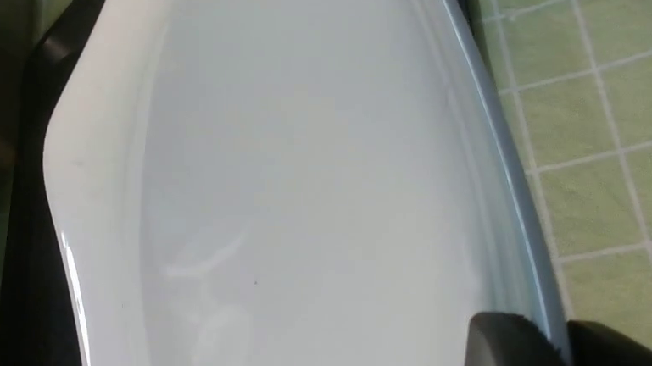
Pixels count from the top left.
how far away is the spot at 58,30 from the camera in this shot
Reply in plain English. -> The camera is separated from the spot at 58,30 by 53.6 cm.
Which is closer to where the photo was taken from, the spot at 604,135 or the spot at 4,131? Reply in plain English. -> The spot at 604,135 and the spot at 4,131 differ in depth, and the closer of them is the spot at 604,135.
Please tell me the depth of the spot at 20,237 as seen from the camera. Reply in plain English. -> Relative to the camera, the spot at 20,237 sits at a depth of 48.3 cm.
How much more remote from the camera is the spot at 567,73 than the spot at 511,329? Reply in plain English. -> The camera's distance to the spot at 567,73 is greater than its distance to the spot at 511,329 by 30.4 cm.
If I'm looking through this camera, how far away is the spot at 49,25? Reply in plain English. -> The range from the camera to the spot at 49,25 is 57.5 cm.
